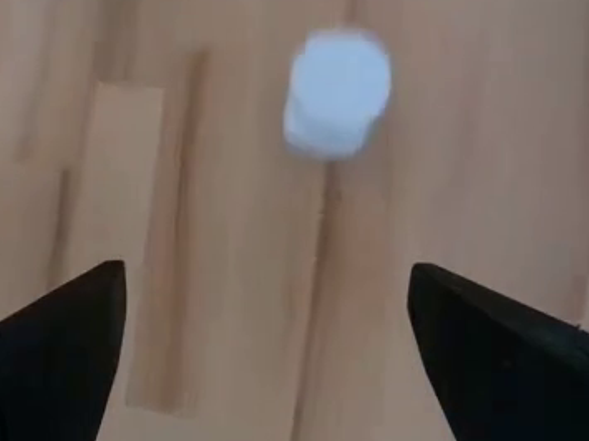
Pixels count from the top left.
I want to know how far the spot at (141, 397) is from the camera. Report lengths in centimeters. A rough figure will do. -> 29 centimeters or so.
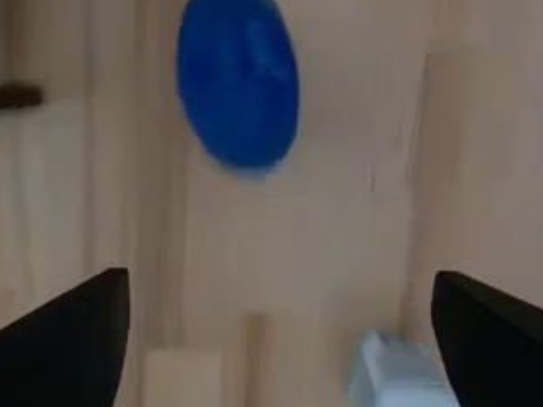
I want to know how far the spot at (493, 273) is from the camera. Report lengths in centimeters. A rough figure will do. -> 29 centimeters or so.
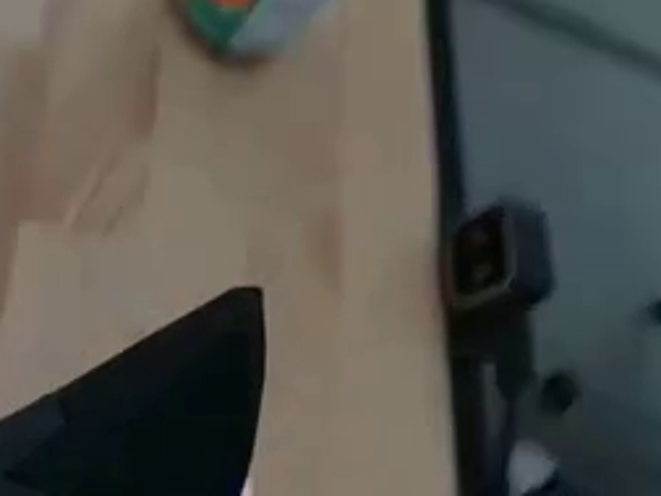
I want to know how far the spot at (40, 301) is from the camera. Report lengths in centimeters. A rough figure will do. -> 33 centimeters or so.
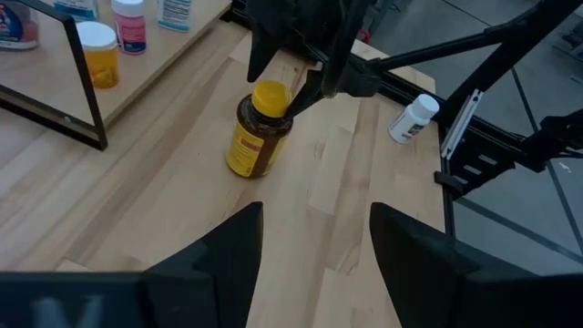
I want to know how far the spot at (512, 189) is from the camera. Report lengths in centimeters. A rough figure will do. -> 209 centimeters or so.
